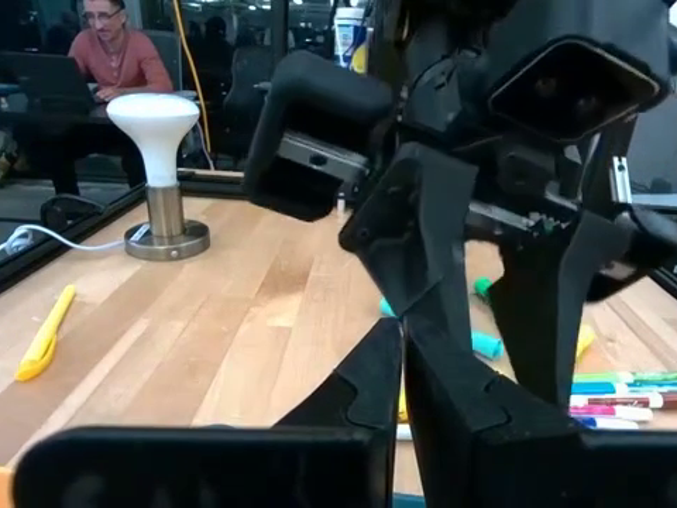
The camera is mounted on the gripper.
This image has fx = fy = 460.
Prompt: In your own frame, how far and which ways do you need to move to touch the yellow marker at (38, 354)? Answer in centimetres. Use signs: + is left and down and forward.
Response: +26.0, +13.4, +20.6

